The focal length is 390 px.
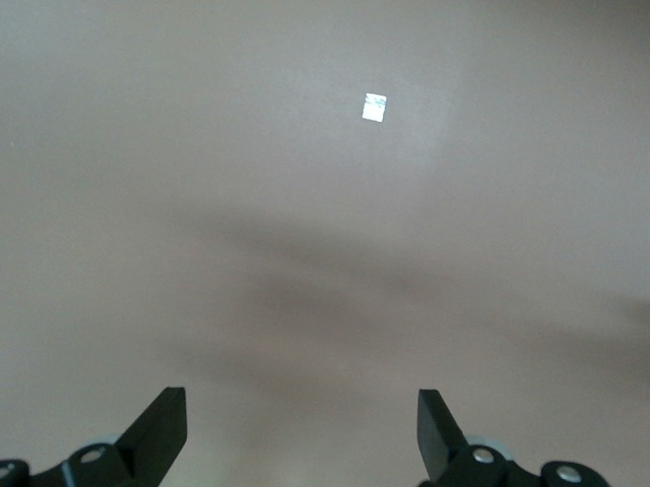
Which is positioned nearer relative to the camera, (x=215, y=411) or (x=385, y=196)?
(x=385, y=196)

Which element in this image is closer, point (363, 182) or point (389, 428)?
point (363, 182)

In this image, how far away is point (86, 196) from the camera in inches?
20.85

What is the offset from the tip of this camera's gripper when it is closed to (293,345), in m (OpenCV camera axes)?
(-0.040, 0.076, 0.394)

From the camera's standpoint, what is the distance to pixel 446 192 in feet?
1.640

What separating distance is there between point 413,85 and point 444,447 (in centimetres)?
44.7

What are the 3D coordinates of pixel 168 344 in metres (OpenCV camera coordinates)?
(-0.233, 0.141, 0.571)

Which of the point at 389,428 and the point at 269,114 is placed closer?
the point at 269,114

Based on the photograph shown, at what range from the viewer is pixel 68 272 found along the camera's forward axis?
0.555 meters

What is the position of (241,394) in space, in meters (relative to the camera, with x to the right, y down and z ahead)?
(-0.129, 0.217, 0.581)

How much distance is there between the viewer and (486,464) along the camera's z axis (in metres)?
0.100

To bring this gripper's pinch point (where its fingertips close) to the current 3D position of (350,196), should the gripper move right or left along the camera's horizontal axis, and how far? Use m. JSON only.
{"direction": "right", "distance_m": 0.040}

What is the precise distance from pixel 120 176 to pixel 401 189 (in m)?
0.372

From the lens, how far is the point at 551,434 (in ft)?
1.850

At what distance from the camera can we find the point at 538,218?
500 millimetres

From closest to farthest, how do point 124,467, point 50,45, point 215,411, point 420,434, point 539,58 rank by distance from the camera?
point 124,467, point 420,434, point 539,58, point 50,45, point 215,411

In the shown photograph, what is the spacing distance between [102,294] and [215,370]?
0.196 m

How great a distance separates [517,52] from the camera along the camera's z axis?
459 millimetres

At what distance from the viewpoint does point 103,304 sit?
563 mm

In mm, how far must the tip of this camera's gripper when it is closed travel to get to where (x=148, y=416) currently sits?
62

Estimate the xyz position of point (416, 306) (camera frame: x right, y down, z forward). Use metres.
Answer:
(0.121, 0.080, 0.535)

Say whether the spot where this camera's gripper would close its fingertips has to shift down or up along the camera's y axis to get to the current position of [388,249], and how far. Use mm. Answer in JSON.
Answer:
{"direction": "up", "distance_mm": 61}

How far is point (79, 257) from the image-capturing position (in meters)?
0.549

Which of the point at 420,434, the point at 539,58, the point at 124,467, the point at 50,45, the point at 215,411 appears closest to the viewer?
the point at 124,467

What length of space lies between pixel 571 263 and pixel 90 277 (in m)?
0.656

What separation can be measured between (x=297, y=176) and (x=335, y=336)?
0.227m

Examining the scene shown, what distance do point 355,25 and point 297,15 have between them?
71 millimetres
